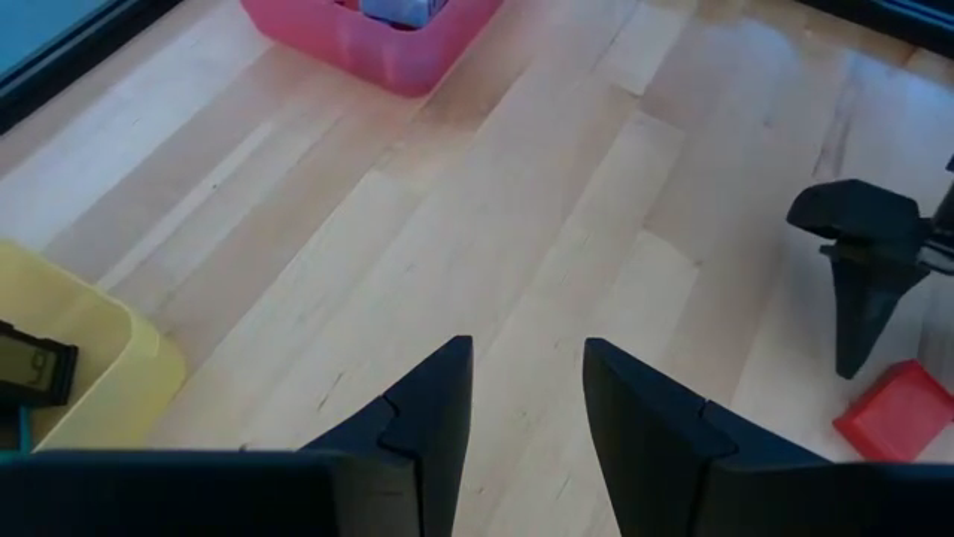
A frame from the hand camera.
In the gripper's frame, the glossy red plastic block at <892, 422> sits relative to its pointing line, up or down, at 4.6 inches down.
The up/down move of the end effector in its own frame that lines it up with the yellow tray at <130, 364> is 2.4 inches down.
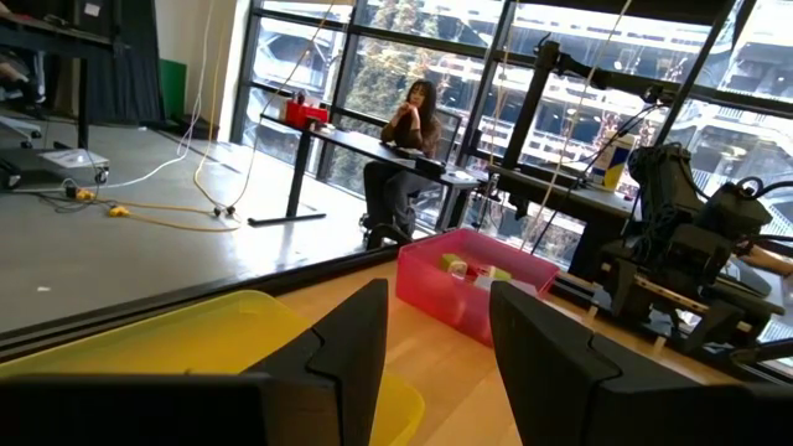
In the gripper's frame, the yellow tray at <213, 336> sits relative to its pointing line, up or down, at 5.6 inches down.
